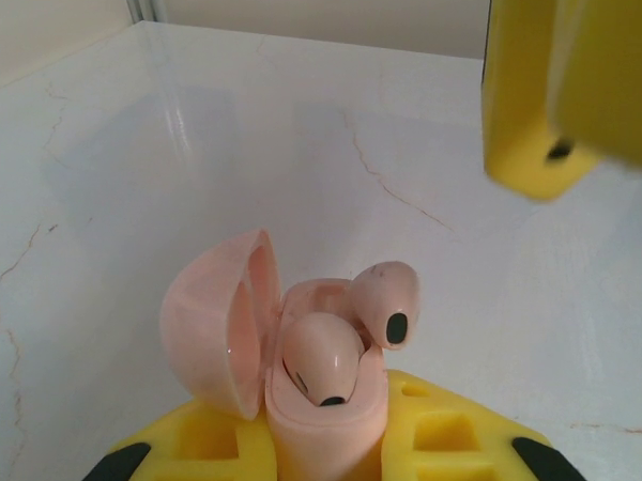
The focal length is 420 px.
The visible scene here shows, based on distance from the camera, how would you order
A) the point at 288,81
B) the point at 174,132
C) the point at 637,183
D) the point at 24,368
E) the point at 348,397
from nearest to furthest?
the point at 348,397
the point at 24,368
the point at 637,183
the point at 174,132
the point at 288,81

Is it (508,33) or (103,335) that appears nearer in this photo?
(508,33)

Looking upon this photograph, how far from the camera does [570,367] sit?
21.1 centimetres

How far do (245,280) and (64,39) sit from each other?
64.7 cm

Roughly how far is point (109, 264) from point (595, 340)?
0.287 meters

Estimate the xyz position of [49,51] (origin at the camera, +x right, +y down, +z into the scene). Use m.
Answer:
(-0.352, -0.245, 0.542)

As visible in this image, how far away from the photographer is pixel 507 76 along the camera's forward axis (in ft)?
0.269

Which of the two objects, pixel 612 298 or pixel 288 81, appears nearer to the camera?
pixel 612 298

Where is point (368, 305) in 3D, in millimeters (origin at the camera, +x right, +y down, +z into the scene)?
(9, 12, 77)

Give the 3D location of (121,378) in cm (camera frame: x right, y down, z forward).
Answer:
(-10.0, 6.9, 21.1)

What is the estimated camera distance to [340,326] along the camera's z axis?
7.5 centimetres

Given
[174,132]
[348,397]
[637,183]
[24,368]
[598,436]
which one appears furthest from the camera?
[174,132]

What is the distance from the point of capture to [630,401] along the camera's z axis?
0.198 m

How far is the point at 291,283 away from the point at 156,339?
8.0 centimetres

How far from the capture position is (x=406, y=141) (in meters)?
0.369

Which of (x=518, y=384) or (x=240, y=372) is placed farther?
(x=518, y=384)

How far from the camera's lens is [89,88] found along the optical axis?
1.500ft

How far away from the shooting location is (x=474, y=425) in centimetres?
6.9

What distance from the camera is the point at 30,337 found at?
0.750 ft

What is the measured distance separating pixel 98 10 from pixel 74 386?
59.3 centimetres

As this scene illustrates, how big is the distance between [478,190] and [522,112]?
0.250 metres

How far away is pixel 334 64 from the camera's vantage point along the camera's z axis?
1.621 ft

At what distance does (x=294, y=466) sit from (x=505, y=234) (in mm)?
252
